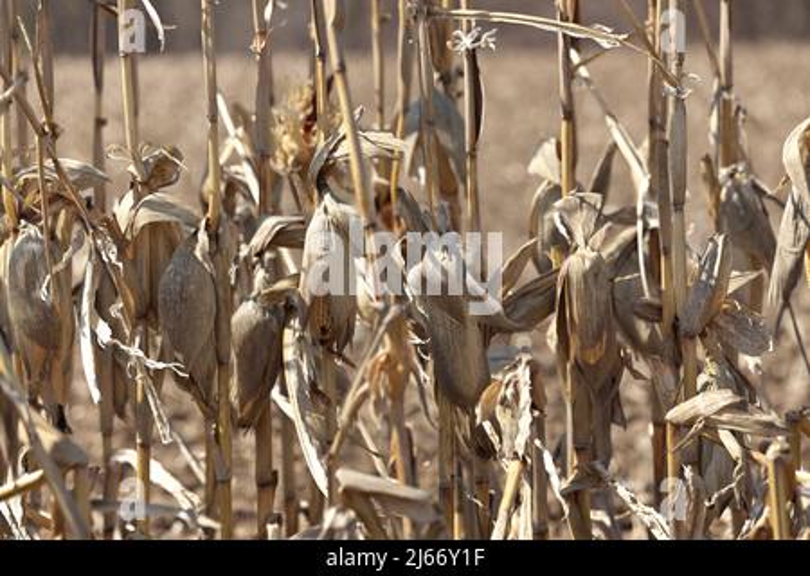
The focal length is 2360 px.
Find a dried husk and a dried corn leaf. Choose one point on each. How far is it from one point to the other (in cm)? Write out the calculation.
Dried husk: pixel (40, 315), depth ≈ 272.9 cm
Dried corn leaf: pixel (306, 398), depth ≈ 266.6 cm
Difference across the image ≈ 32.4 cm
Depth difference = 272.9 − 266.6 = 6.3 cm
Total distance = √(difference across the image² + depth difference²) = √(32.4² + 6.3²) = 33.0 cm
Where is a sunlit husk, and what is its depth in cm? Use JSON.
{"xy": [189, 319], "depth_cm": 275.1}
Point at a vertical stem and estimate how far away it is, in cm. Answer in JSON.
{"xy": [578, 452], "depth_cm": 283.8}
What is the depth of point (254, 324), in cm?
275.8
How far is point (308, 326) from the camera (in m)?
2.710
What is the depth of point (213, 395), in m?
2.826
